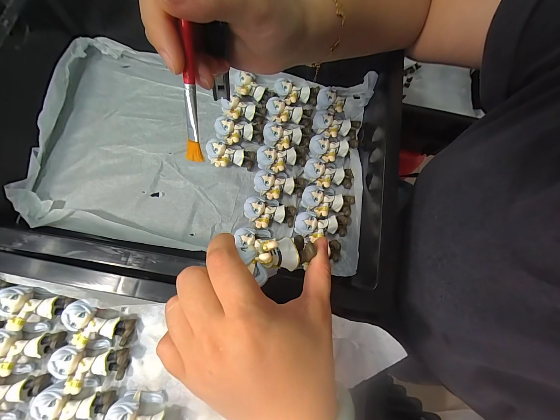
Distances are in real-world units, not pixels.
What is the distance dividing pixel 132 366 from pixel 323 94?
0.39 m

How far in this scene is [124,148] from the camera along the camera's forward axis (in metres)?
0.32

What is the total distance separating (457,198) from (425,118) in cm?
40.8

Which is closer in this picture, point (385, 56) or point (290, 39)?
point (290, 39)

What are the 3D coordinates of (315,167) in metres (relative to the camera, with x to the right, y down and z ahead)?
(0.045, -0.054, 0.303)

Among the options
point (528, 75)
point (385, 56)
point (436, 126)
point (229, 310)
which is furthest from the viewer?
point (436, 126)

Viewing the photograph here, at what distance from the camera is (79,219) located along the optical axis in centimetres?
28.4

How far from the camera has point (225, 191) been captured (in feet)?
1.03

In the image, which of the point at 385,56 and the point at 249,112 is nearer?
the point at 385,56

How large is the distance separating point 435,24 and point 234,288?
0.30 meters

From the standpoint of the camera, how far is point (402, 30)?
0.24 metres

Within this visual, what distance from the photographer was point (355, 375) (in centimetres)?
20.8

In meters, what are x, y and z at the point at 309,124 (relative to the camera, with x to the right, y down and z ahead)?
(0.041, -0.120, 0.335)

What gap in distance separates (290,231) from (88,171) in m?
0.27

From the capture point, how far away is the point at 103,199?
0.30 metres

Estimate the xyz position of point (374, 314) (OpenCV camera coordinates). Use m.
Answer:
(0.101, 0.111, 0.256)

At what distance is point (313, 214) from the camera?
0.947 ft

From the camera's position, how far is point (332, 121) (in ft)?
1.06

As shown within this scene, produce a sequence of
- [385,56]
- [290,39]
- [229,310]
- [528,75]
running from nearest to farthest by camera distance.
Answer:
[229,310]
[290,39]
[528,75]
[385,56]

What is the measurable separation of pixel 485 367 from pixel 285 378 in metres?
0.14

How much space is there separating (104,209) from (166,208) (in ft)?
0.24

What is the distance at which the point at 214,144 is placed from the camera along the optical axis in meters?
0.30

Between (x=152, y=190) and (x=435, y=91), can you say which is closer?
(x=152, y=190)
